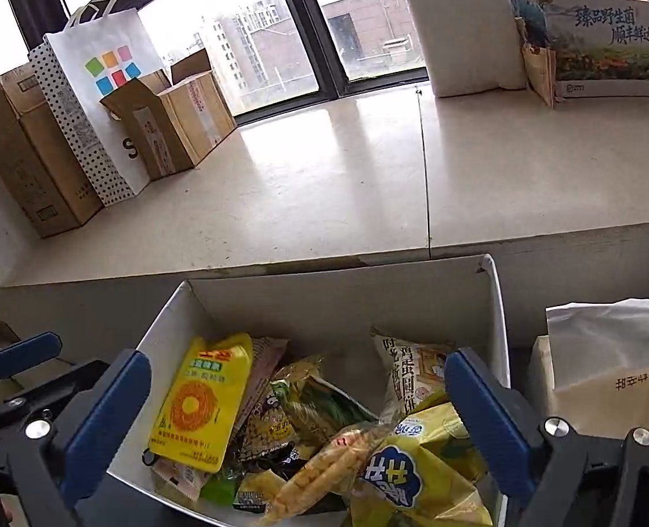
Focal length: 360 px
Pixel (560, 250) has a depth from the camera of 23 cm.
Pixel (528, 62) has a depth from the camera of 40 cm.
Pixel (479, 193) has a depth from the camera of 29 cm.
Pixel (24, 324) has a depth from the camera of 67 cm.
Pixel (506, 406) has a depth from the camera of 8 cm.
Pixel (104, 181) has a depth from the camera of 63 cm.
